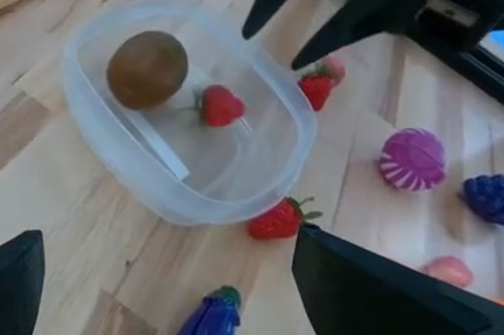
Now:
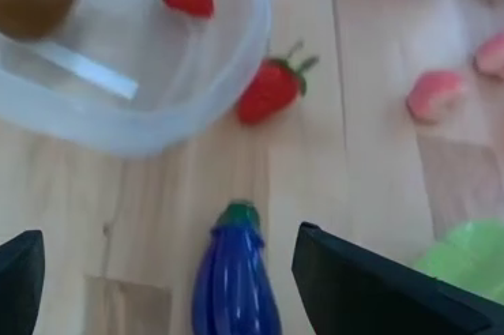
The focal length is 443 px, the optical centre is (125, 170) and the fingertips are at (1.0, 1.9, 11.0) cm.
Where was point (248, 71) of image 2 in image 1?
[273, 200]
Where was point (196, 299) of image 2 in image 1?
out of view
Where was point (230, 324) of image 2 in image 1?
out of view
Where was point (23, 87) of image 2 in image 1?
[119, 129]
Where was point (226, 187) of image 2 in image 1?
[222, 274]
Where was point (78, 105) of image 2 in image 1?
[149, 161]
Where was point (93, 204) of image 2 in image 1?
[124, 241]
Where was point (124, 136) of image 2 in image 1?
[169, 201]
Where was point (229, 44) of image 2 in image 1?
[262, 175]
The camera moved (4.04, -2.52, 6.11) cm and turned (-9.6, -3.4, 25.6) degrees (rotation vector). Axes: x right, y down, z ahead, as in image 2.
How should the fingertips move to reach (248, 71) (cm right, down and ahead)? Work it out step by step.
In image 1: (273, 200)
Lens distortion: small
Corrected for the turn = (273, 200) rotated by (9.6, 3.4, -25.6) degrees = (286, 52)
Disparity in x = 286 - 248 = 38 px
Pixels from centre = 286 - 125 = 161 px
Depth = (focal length · move right - pixels from centre · move ahead) / disparity = (443 · 4.04 - 161 · 6.11) / 38 = (1789.72 - 983.71) / 38 = 806.01 / 38 = 21.2 cm
Right of the camera = (x - centre x) · depth / focal length = (248 - 125) · 21.2 / 443 = 5.9 cm
Down from the camera = (y - centre y) · depth / focal length = (71 - 170) · 21.2 / 443 = -4.7 cm
Offset = (right, down, depth) - fingertips = (5.9, -4.7, 21.2) - (1.0, 1.9, 11.0) = (4.9, -6.6, 10.2) cm
Between the fingers? no
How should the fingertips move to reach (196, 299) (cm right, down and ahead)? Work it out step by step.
In image 1: out of view, so can't triangulate
Depth ≈ 17.9 cm
Right of the camera = (x - centre x) · depth / focal length = (196 - 125) · 17.9 / 443 = 2.9 cm
Down from the camera = (y - centre y) · depth / focal length = (299 - 170) · 17.9 / 443 = 5.2 cm
Offset = (right, down, depth) - fingertips = (2.9, 5.2, 17.9) - (1.0, 1.9, 11.0) = (1.9, 3.3, 6.9) cm
Between the fingers? no
